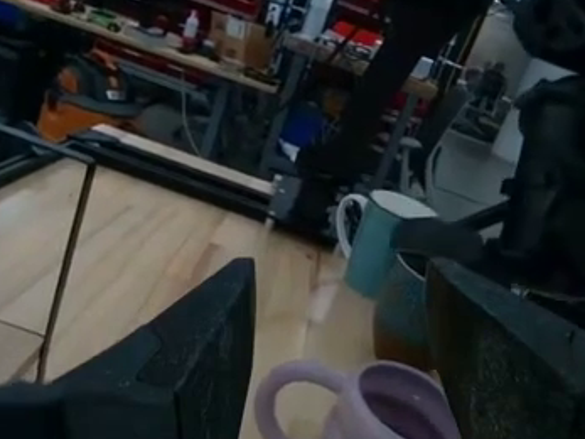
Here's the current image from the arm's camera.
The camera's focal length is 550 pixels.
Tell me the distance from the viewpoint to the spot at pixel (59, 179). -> Approximately 28.0 inches.
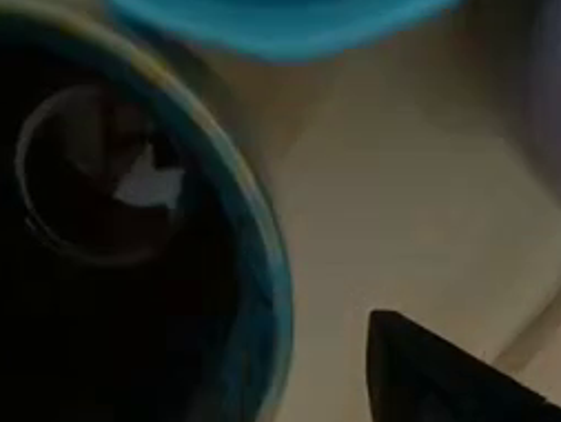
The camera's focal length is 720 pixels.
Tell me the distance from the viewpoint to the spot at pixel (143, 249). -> Approximately 8.3 inches.
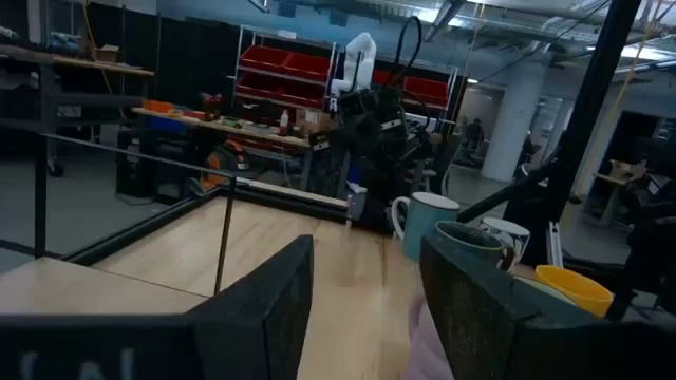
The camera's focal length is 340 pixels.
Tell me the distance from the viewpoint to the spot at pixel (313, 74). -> Approximately 140.2 inches.
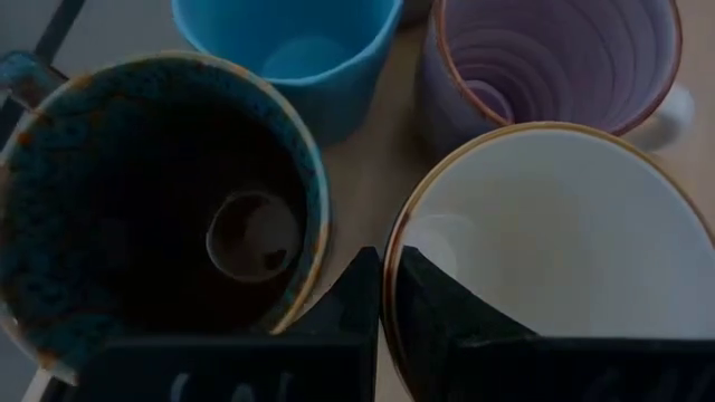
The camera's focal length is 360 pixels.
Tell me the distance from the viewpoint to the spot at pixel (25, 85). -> Approximately 4.5 inches.
